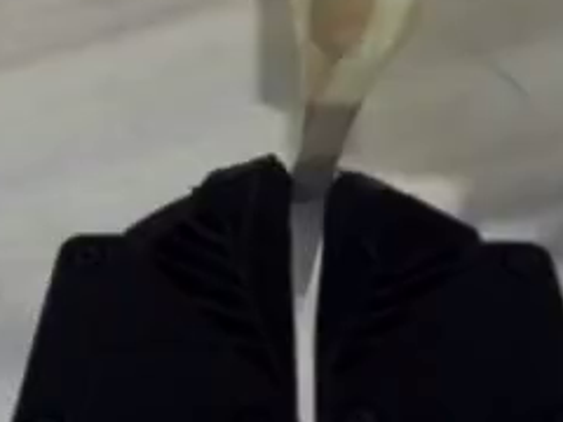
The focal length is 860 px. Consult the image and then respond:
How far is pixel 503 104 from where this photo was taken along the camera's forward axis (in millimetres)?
251

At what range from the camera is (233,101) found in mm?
263

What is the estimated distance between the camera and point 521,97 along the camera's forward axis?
249mm

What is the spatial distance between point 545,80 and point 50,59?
5.88 inches

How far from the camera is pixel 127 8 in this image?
9.86 inches

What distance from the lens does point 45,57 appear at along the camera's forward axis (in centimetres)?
26.4

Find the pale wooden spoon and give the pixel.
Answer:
(341,26)

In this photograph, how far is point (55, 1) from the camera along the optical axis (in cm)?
25.3

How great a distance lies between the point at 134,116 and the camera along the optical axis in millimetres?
271

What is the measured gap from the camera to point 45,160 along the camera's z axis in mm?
285

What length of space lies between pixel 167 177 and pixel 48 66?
0.052 m

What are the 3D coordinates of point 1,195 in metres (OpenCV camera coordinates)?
(-0.096, -0.006, 0.295)

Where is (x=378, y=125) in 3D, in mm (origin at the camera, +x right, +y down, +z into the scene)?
(30, -26, 261)
